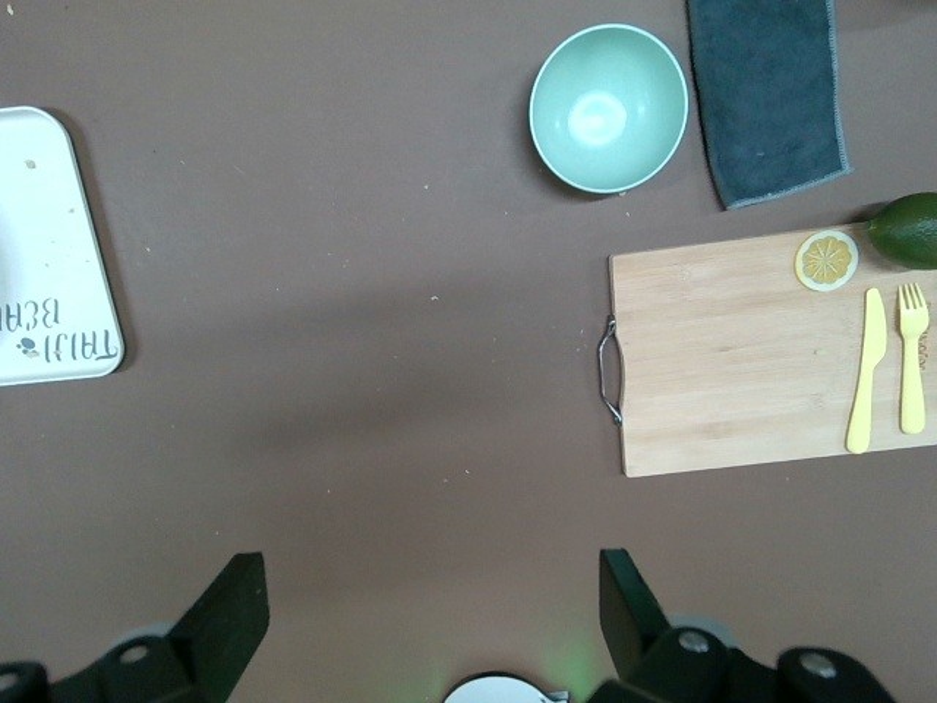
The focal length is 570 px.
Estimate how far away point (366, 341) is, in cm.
58.2
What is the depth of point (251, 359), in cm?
59.0
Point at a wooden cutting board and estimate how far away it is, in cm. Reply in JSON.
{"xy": [740, 359], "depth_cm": 56.6}
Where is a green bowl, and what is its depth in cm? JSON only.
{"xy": [609, 101], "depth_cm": 50.9}
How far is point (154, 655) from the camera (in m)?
0.103
